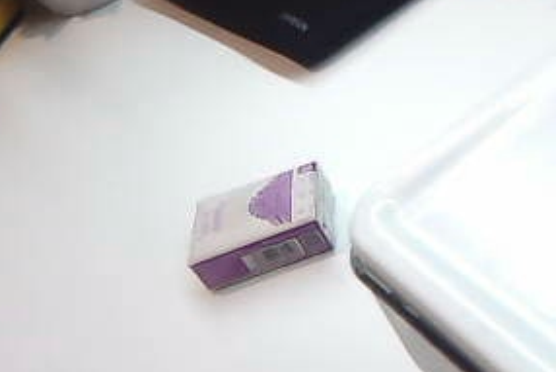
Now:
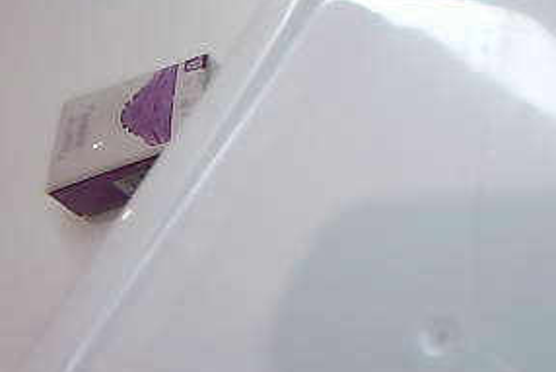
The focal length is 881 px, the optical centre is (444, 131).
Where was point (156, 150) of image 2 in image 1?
[281, 229]
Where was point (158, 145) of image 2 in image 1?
[282, 224]
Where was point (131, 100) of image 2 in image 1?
[255, 196]
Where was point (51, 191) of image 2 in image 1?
[192, 265]
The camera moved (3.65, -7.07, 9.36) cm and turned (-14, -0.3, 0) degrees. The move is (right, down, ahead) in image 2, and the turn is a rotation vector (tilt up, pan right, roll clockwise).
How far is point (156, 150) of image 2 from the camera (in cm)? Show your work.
Match in image 1: (281, 229)
Lens distortion: small
Without the rotation = (281, 229) rotated by (14, 0.3, 0) degrees = (285, 13)
Disparity in y = 13 − 150 = -137 px
Pixels from centre = 13 − 131 = -118 px
Depth = (focal length × move down − pixels from centre × move ahead) / disparity = (881 × (-7.07) − (-118) × 9.36) / (-137) = (-6228.67 − (-1104.48)) / (-137) = -5124.19 / (-137) = 37.4 cm
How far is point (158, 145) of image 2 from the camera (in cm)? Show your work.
Match in image 1: (282, 224)
Lens distortion: small
Without the rotation = (282, 224) rotated by (14, 0.3, 0) degrees = (286, 8)
Disparity in y = 8 − 145 = -137 px
Pixels from centre = 8 − 131 = -123 px
Depth = (focal length × move down − pixels from centre × move ahead) / disparity = (881 × (-7.07) − (-123) × 9.36) / (-137) = (-6228.67 − (-1151.28)) / (-137) = -5077.39 / (-137) = 37.1 cm
